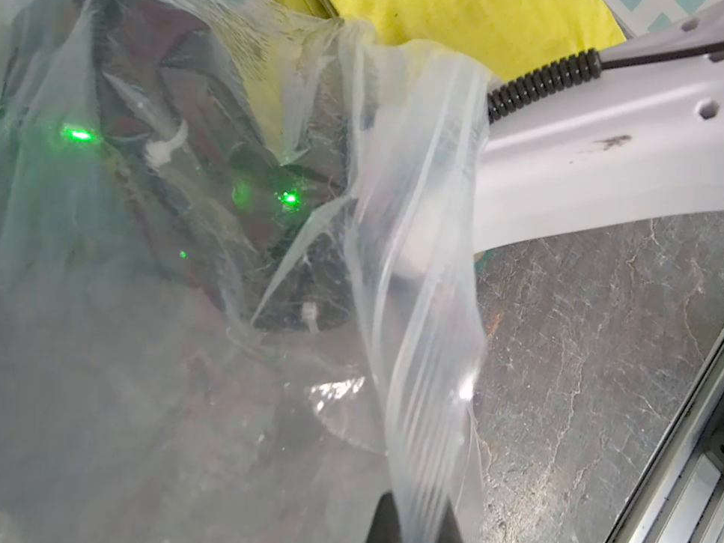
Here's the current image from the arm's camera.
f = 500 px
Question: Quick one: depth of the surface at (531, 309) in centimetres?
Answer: Depth: 41.9 centimeters.

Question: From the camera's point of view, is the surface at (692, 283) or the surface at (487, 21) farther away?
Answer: The surface at (692, 283) is the farther one.

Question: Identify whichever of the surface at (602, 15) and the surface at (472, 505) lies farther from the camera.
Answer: It would be the surface at (602, 15).

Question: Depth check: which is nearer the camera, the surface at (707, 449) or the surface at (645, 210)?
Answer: Closer: the surface at (645, 210)

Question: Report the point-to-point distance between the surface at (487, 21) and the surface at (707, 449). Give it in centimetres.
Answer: Looks like 38.3 centimeters.

